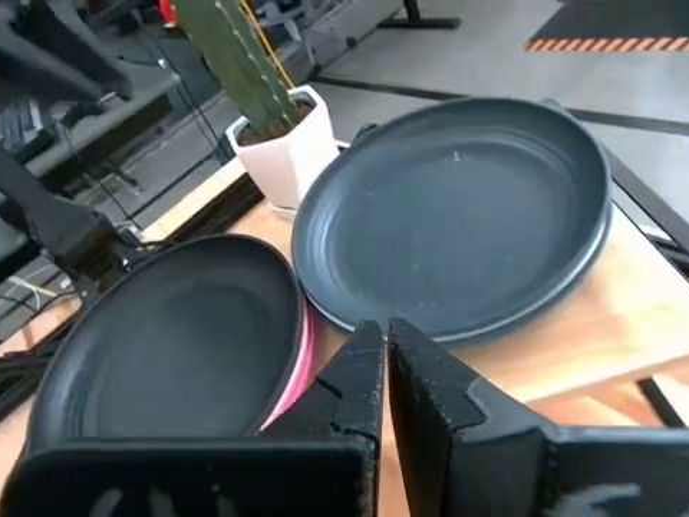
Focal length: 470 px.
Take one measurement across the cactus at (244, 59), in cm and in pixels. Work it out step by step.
Physical span ≈ 6.5 cm
Endpoints: (214, 75), (263, 51)
Apparent span = √((263 − 214)² + (75 − 51)²) = 55 px
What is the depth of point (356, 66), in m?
3.390
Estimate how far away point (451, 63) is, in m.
2.848
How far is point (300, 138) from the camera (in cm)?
58.0
